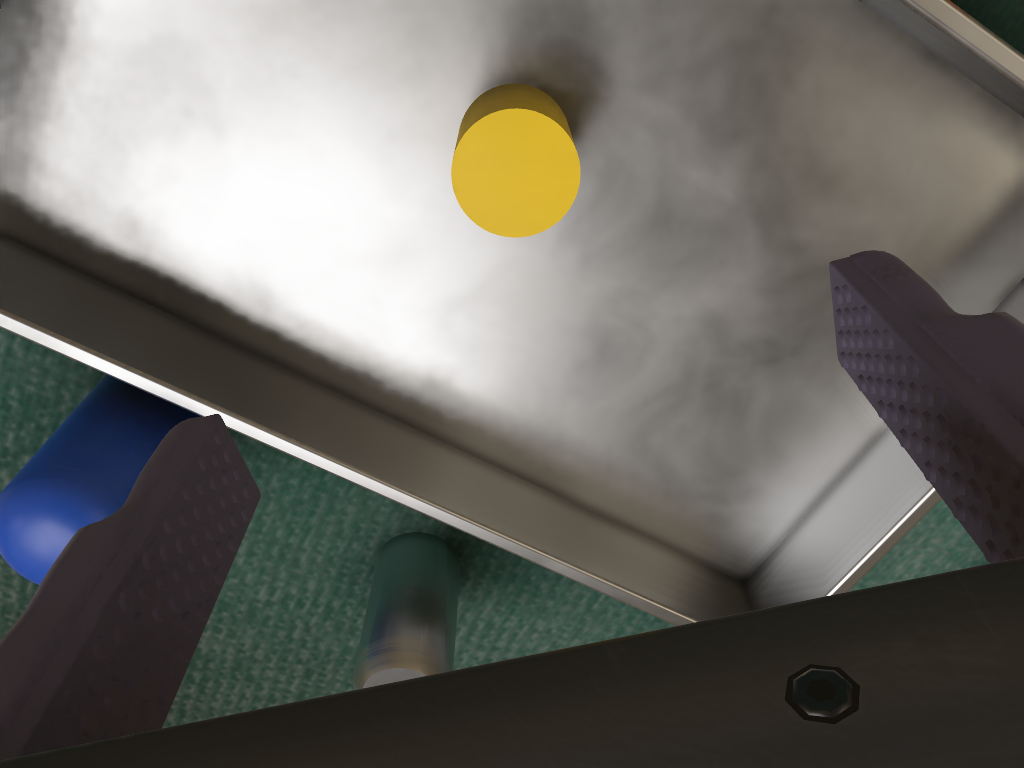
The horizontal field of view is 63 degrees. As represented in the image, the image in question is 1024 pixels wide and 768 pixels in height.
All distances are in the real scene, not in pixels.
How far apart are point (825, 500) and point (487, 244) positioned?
0.21 metres

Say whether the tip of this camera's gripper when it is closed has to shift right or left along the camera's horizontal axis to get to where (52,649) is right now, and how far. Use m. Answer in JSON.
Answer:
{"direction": "left", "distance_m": 0.060}

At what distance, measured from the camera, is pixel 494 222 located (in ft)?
0.96

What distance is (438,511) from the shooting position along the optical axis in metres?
0.35

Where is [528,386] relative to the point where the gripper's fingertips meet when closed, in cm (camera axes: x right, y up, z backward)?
(0.5, -0.1, -22.8)

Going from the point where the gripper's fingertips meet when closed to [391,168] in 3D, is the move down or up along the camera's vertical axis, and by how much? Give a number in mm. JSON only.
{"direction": "up", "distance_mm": 86}

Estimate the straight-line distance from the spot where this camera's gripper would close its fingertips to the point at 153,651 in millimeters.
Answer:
73

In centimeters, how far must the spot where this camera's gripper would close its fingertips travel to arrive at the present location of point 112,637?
7.7

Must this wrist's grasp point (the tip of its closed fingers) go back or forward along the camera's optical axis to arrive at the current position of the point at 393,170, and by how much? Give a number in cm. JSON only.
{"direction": "forward", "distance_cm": 18.1}

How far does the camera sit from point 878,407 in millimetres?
130

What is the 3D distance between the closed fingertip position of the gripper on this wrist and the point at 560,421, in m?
0.24

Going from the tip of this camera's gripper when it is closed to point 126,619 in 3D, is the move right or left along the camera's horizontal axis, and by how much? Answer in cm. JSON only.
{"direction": "left", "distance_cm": 5.5}

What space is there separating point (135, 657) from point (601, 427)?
0.29 metres

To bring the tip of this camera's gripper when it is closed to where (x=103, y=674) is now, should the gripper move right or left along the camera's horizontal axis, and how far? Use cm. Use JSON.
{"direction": "left", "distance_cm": 5.5}

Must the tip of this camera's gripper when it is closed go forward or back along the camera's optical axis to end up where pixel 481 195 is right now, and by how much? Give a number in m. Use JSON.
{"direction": "forward", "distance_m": 0.135}

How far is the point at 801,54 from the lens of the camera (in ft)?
1.03

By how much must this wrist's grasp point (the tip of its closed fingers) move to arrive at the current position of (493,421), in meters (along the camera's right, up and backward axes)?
(-0.011, -0.017, -0.237)

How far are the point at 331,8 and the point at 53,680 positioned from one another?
0.27 metres

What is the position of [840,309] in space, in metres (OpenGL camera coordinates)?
(0.055, 0.013, -0.140)

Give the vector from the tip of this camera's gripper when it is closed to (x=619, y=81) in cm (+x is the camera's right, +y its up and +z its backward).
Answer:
(3.9, 11.5, -16.5)
